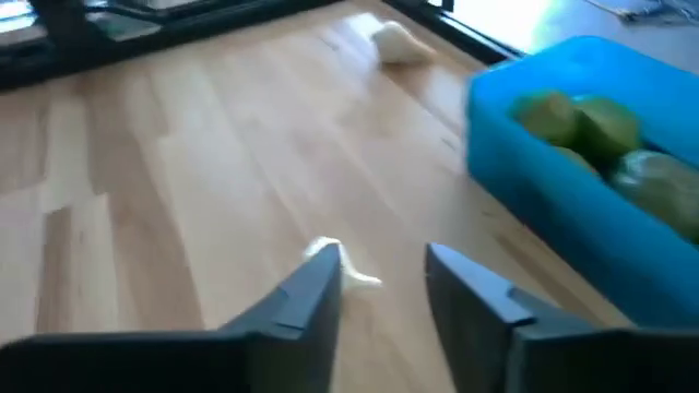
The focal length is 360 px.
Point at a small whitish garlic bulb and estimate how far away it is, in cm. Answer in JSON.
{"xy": [401, 49], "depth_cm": 35.1}
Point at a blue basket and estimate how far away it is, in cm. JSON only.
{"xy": [625, 250], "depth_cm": 16.7}
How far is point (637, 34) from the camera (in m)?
2.09
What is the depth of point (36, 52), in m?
0.39
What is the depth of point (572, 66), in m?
0.26
